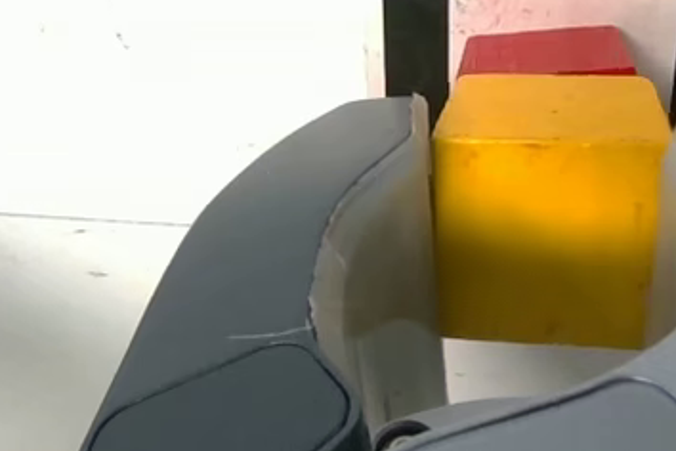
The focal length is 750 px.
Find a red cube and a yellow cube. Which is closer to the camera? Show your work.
Red cube: at (545, 54), depth ≈ 18.3 cm
Yellow cube: at (549, 213), depth ≈ 11.9 cm
Comparison: 11.9 < 18.3
Closer: yellow cube
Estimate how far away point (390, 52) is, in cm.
20.8
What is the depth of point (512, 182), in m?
0.119
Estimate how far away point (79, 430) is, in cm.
28.5
